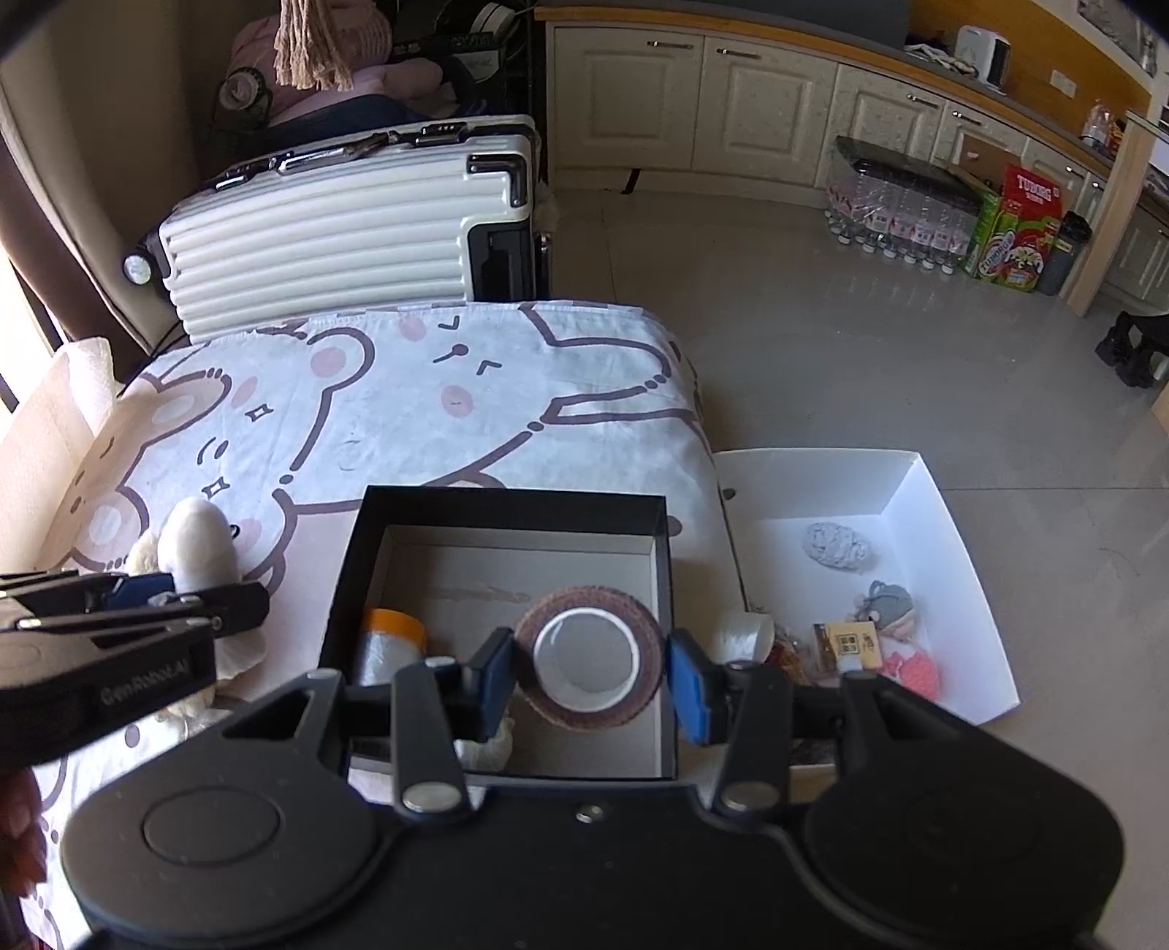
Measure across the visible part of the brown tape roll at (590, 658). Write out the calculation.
Real size ≈ 3.6 cm
Edges: (587, 587), (591, 730)
Apparent size = √((591 - 587)² + (730 - 587)²) = 143 px
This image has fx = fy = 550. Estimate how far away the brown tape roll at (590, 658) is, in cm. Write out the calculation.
Distance = focal length · real size / apparent size = 550 · 3.6 / 143 = 13.8 cm
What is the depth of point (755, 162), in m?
1.18
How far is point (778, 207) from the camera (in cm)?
125.8
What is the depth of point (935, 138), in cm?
103.4
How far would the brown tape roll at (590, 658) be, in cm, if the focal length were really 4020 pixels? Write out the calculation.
Distance = focal length · real size / apparent size = 4020 · 3.6 / 143 = 101.2 cm
